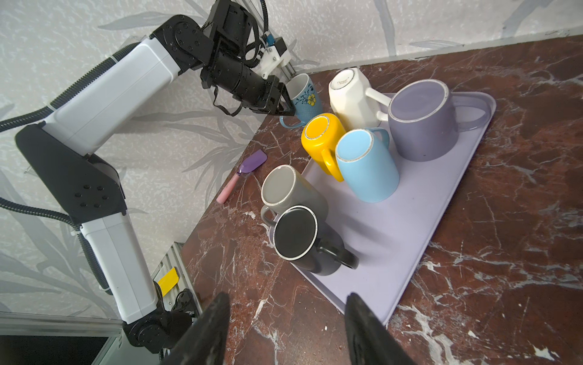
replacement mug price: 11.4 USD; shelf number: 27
Input: Farther one, point (317, 258) or point (173, 152)?
Output: Point (173, 152) is the more distant one.
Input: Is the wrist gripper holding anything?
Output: No, the dark fingers at the bottom edge are open and don't appear to be holding anything.
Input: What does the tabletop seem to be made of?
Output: It looks like dark reddish-brown marble, or a surface patterned to look like it.
Input: So how far away from us is the blue flowered mug @ (305, 97) in this picture?
Output: It's about 47.5 centimetres away.
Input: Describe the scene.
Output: Several mugs in different colours sit on and around a pale purple tray on a dark marbled table. A white and black robot arm reaches in from the left towards a patterned blue mug, and a small spatula with a pink handle lies nearby. The wall behind is pale with a grey leaf pattern.
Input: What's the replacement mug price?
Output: The replacement mug price is 11.4 USD.
